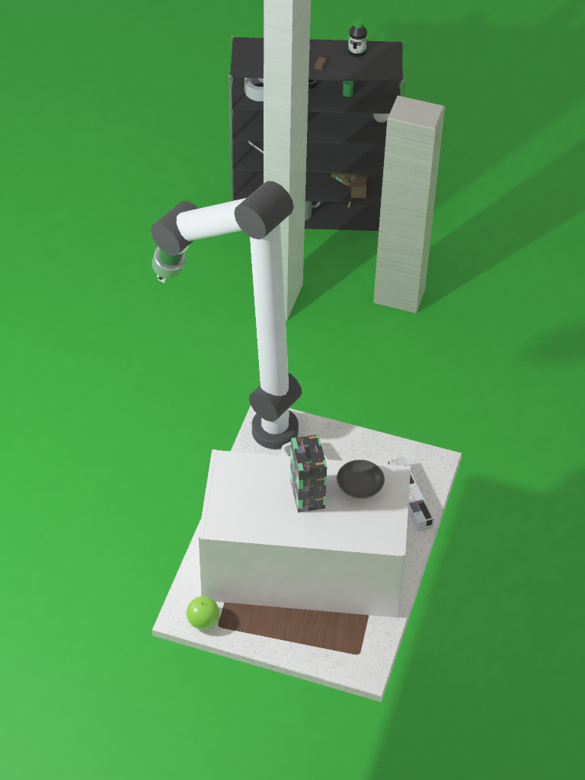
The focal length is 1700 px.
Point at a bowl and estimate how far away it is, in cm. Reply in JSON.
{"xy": [360, 478], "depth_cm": 407.0}
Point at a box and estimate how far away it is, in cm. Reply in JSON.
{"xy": [308, 473], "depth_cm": 389.6}
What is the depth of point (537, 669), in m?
4.890
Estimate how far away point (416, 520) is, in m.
4.282
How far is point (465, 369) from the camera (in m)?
5.611
